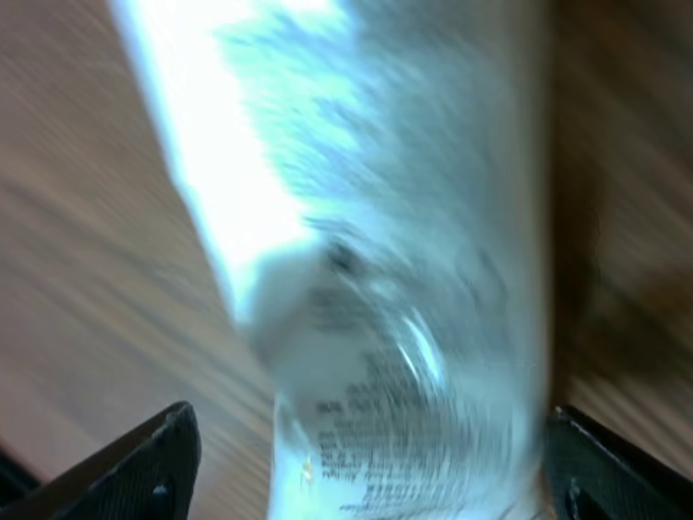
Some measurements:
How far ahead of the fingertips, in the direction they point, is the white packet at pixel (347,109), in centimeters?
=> 2.1 cm
